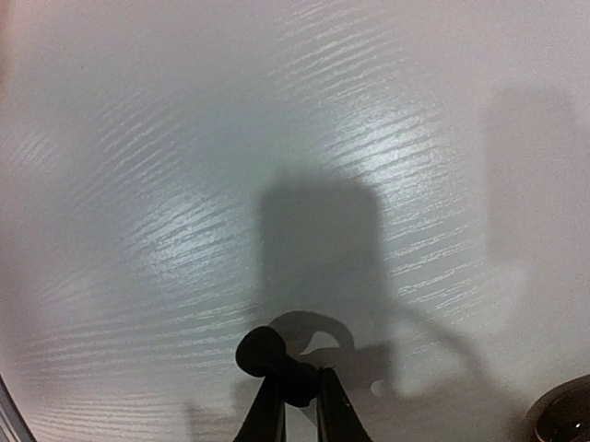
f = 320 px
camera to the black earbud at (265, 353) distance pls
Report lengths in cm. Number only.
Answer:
9
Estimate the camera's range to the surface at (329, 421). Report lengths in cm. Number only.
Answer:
6
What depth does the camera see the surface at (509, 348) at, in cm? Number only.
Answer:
8
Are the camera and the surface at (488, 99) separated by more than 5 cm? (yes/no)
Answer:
Yes
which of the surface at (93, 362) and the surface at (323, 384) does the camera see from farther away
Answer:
surface at (93, 362)
